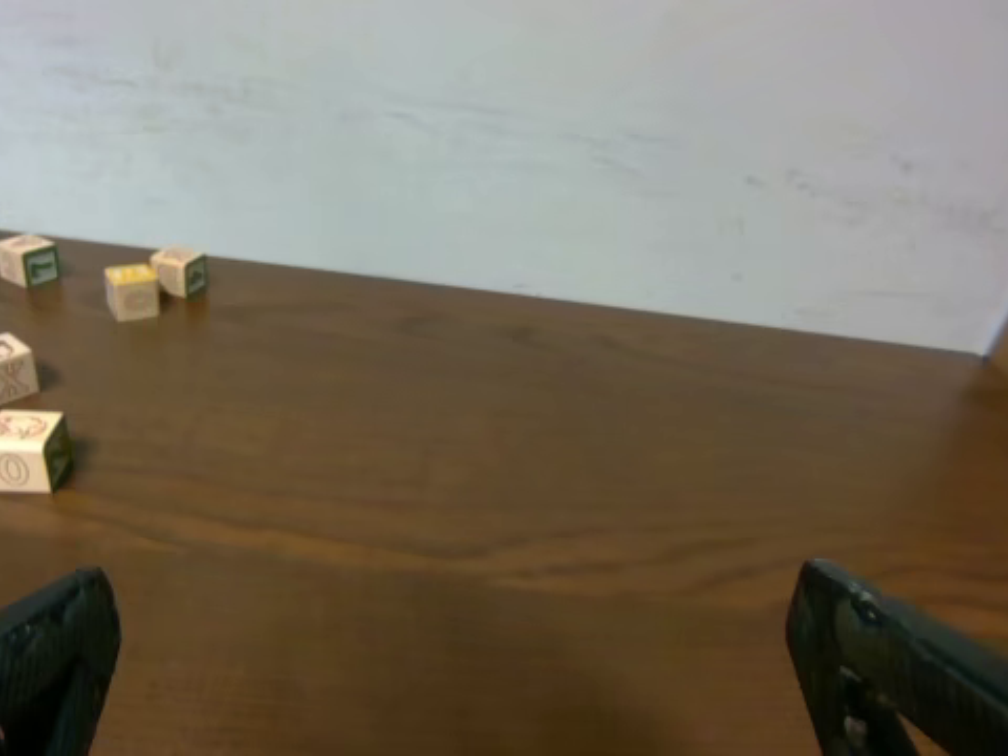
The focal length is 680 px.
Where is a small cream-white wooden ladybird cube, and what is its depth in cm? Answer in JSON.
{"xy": [22, 444], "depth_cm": 32.0}
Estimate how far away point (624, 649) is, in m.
0.30
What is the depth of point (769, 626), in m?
0.32
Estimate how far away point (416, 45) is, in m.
0.52
